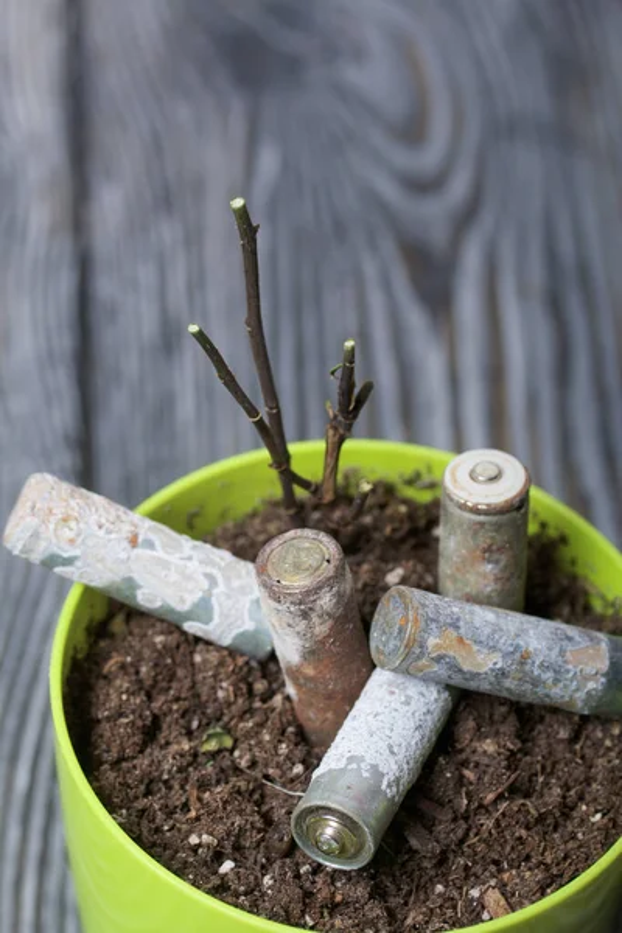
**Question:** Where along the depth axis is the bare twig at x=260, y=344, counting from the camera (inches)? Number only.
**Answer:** 14.1

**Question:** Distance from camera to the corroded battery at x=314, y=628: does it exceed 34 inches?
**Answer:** no

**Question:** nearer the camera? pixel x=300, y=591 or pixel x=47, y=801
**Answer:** pixel x=300, y=591

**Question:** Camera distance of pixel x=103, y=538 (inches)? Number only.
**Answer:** 14.7

